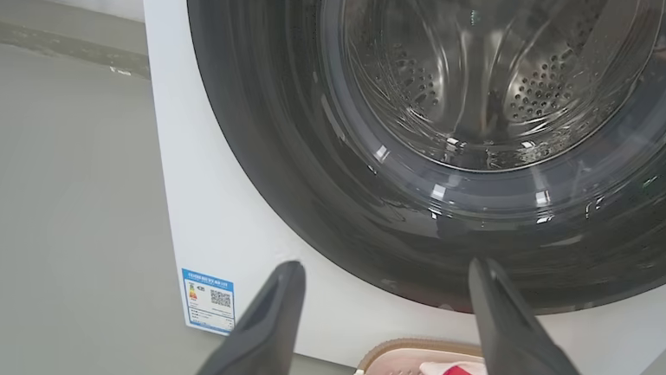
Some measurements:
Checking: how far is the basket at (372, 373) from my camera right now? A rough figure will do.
Somewhere near 47 cm.
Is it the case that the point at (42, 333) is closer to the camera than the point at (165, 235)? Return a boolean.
True
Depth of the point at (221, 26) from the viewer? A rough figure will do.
It's roughly 33 cm from the lens.
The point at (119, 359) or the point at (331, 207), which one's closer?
It's the point at (331, 207).
